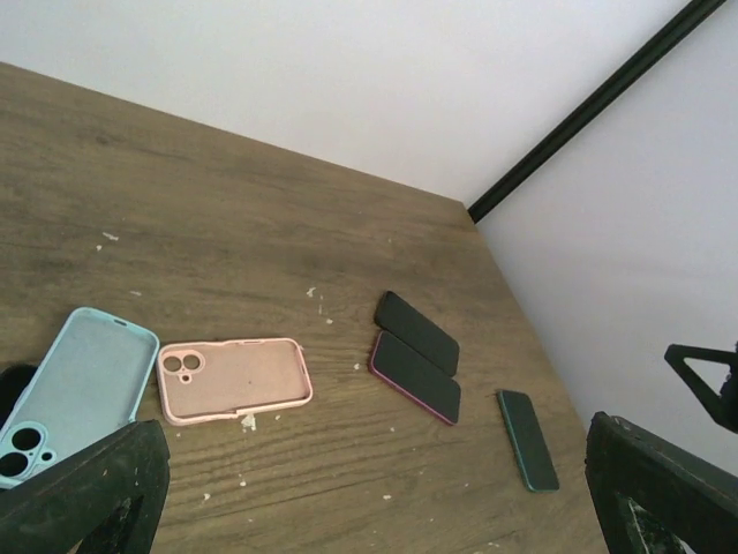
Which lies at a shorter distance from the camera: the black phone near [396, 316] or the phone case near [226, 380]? It's the phone case.
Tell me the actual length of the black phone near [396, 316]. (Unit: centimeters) It's about 14.8 cm long.
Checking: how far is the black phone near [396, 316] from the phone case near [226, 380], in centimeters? They're about 27.3 cm apart.
